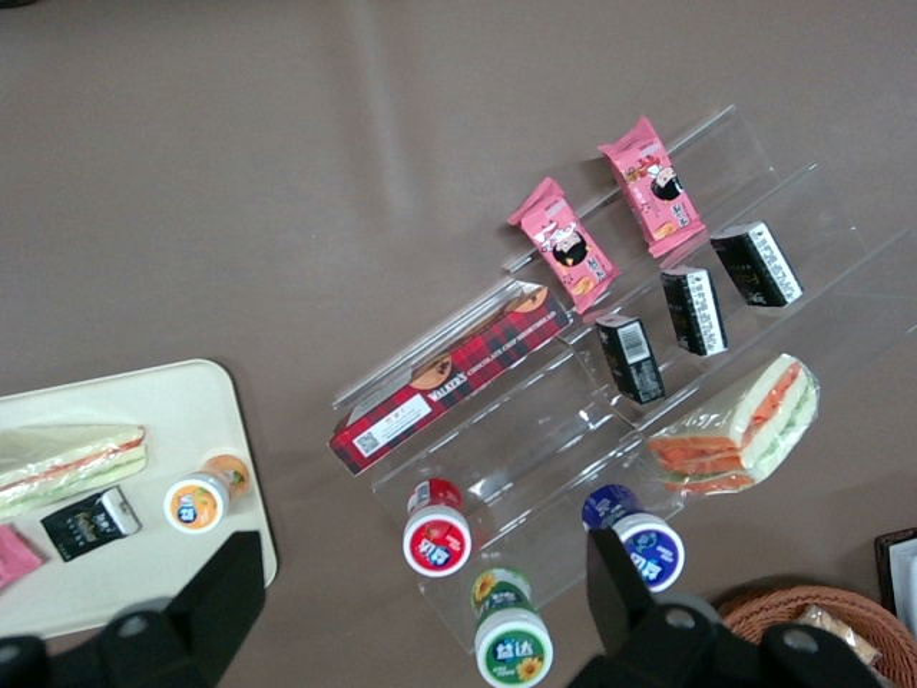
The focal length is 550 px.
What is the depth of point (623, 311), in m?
0.596
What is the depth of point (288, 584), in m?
0.614
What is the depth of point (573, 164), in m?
0.582
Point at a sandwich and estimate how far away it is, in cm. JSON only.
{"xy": [734, 440], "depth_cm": 36.0}
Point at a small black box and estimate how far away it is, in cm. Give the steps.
Position in the image: (622, 336)
Edge pixels: (616, 315), (645, 402)
Apparent span = sqrt((645 - 616)^2 + (402 - 315)^2) = 92 px
Real span: about 7.8 cm
Depth = focal length * real span / apparent span = 550 * 7.8 / 92 = 46.6 cm
